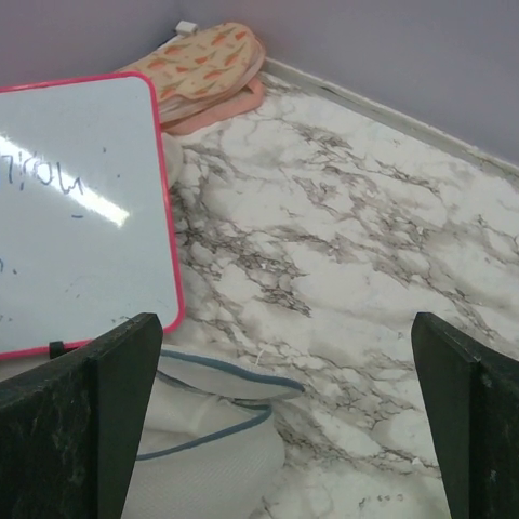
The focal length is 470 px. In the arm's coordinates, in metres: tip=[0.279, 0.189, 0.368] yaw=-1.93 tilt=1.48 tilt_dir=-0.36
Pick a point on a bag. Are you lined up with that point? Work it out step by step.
Bag: pixel (211, 456)
Going straight down, the gripper lands at: (311, 495)
Error right in the image ≈ -0.093 m
Error up in the image ≈ 0.031 m
Image right, in the arm's axes = (cos(yaw), sin(yaw)) = (cos(-1.93), sin(-1.93)) = (-0.352, -0.936)
Image up, in the arm's axes = (-sin(yaw), cos(yaw)) = (0.936, -0.352)
Move = error right · image right + error up · image up = -0.093 · (-0.352, -0.936) + 0.031 · (0.936, -0.352) = (0.062, 0.076) m
Target = tip + move = (0.279, 0.189) + (0.062, 0.076) = (0.341, 0.265) m
Length of the move = √(0.062² + 0.076²) = 0.098 m
Lined up (within 0.02 m)? 0.098 ≥ 0.02, so no
